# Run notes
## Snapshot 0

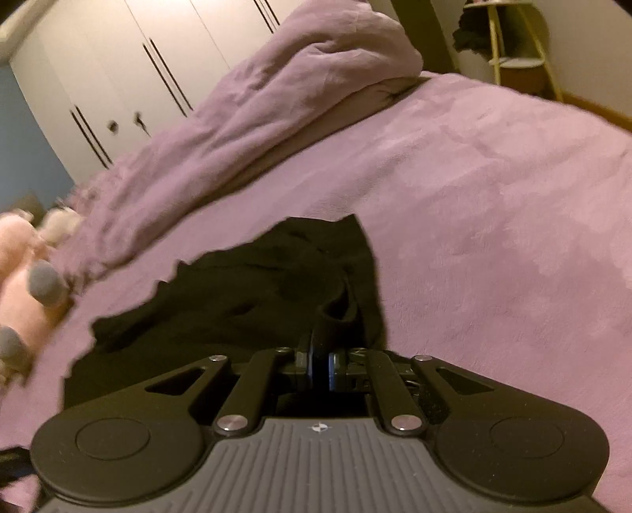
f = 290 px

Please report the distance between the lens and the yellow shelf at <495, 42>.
Around 109.6 centimeters
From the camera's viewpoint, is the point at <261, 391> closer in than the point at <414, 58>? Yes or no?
Yes
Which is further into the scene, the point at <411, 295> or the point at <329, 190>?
The point at <329, 190>
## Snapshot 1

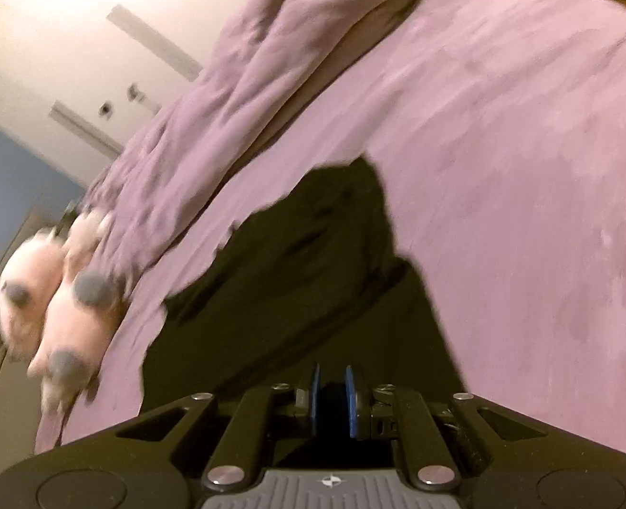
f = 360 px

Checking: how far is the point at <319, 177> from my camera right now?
Around 35.8 centimeters
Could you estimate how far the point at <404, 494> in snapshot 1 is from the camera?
Around 4.7 centimeters
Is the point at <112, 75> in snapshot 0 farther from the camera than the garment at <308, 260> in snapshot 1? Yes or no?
Yes
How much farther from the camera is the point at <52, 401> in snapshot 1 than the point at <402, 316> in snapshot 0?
64.1 centimeters
